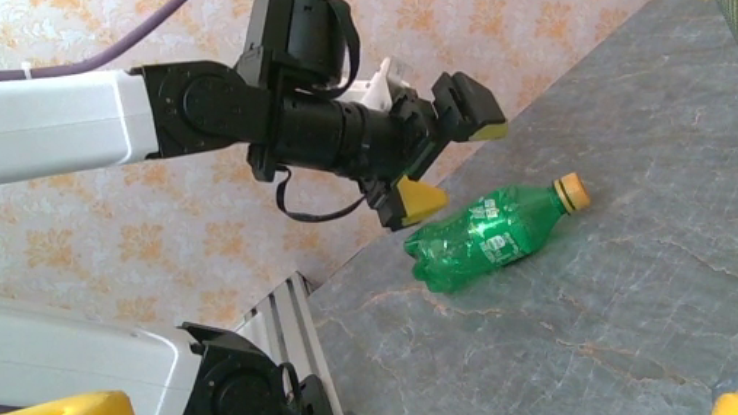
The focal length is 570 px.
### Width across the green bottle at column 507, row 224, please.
~6.0 centimetres

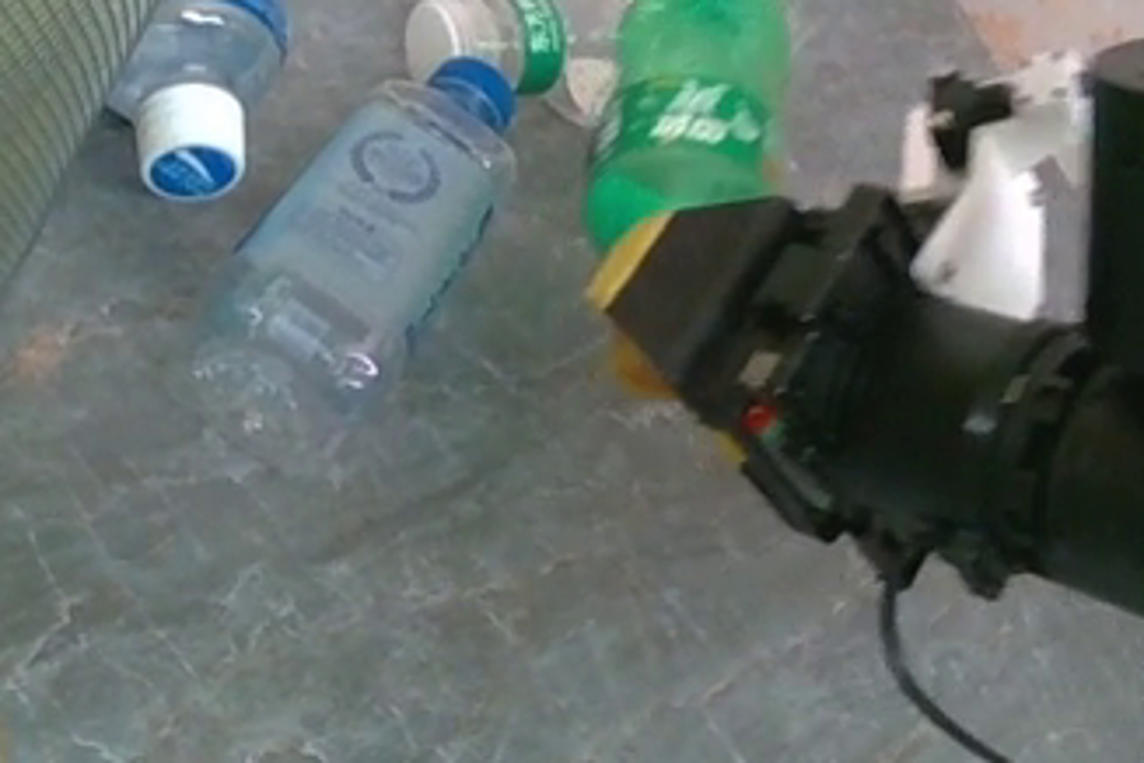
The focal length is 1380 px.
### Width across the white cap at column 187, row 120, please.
~2.9 centimetres

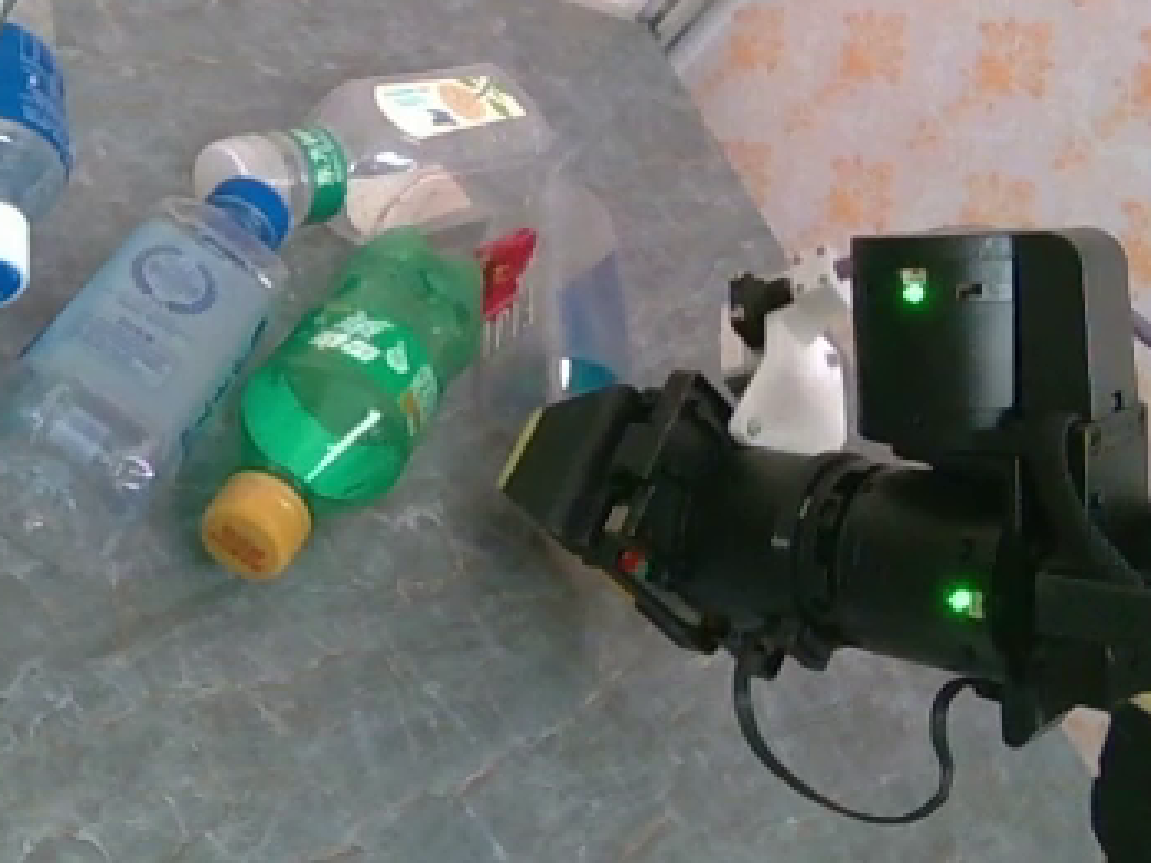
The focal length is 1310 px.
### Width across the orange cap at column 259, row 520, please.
~2.9 centimetres

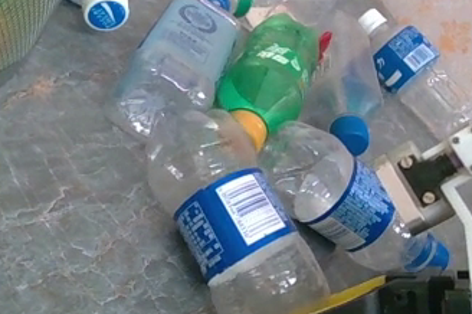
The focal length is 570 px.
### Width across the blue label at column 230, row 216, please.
~5.3 centimetres

